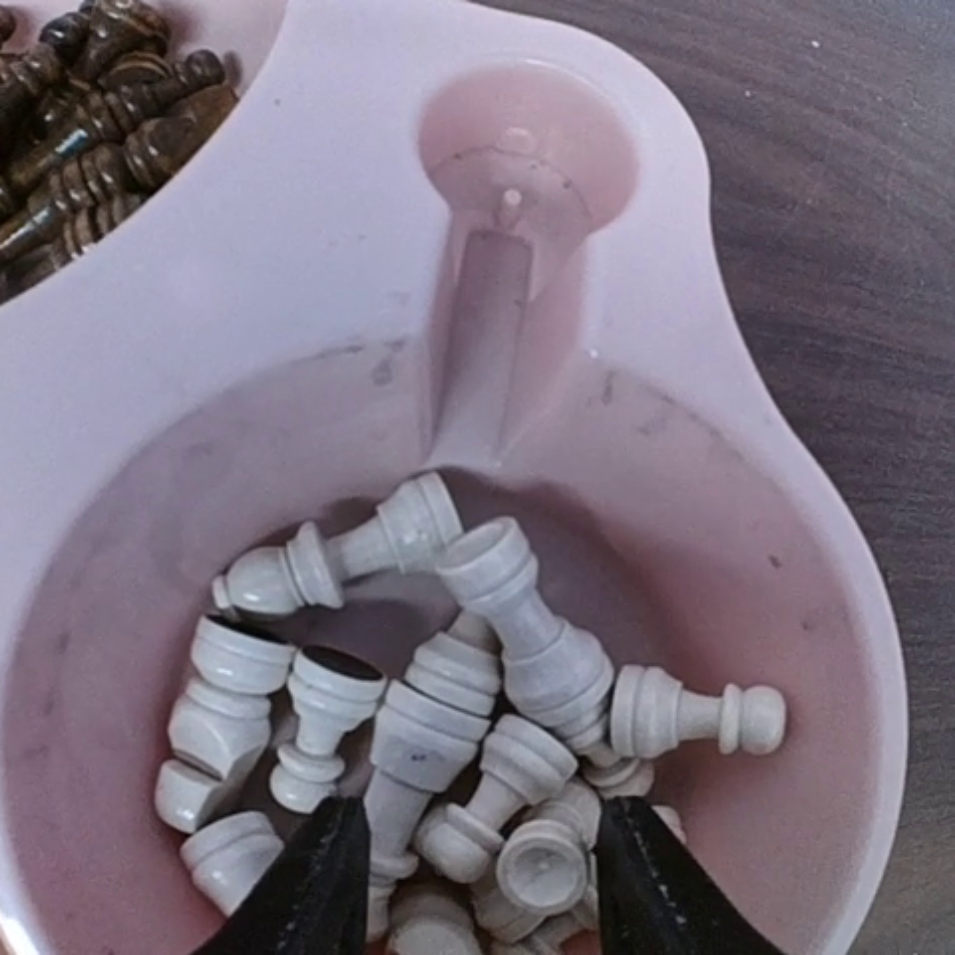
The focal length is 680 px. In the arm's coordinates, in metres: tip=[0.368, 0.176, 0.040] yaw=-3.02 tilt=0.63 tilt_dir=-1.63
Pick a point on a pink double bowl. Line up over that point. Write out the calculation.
Pink double bowl: at (434, 257)
Spot straight below the gripper: (480, 825)
Gap right in the picture ≈ -0.007 m
Gap up in the picture ≈ 0.079 m
Picture right, in the arm's axes = (cos(yaw), sin(yaw)) = (cos(-3.02), sin(-3.02)) = (-0.993, -0.121)
Picture up, in the arm's axes = (-sin(yaw), cos(yaw)) = (0.121, -0.993)
Move = gap right × picture right + gap up × picture up = -0.007 × (-0.993, -0.121) + 0.079 × (0.121, -0.993) = (0.017, -0.078) m
Goal = tip + move = (0.368, 0.176) + (0.017, -0.078) = (0.385, 0.098) m
Length of the move = √(0.017² + (-0.078)²) = 0.080 m
Already lined up (within 0.02 m)? 0.080 ≥ 0.02, so no
